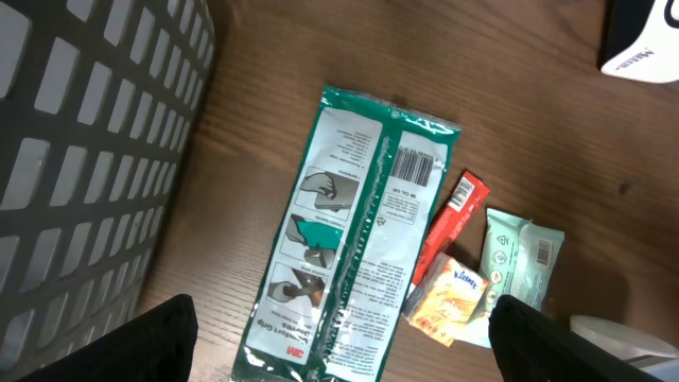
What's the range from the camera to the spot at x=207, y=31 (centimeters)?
26.1
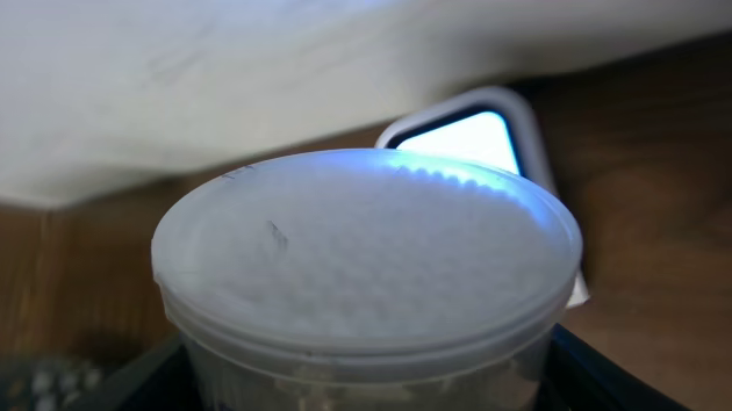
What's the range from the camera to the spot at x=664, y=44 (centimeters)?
22.6
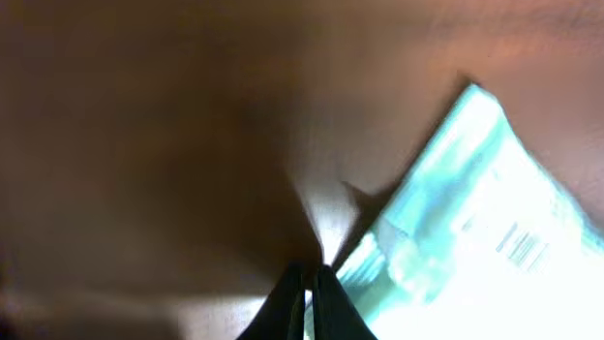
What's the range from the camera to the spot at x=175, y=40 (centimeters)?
7.0
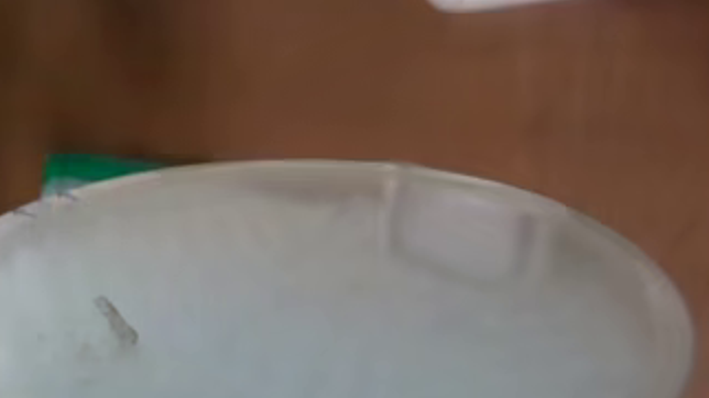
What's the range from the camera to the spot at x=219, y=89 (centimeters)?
44.5
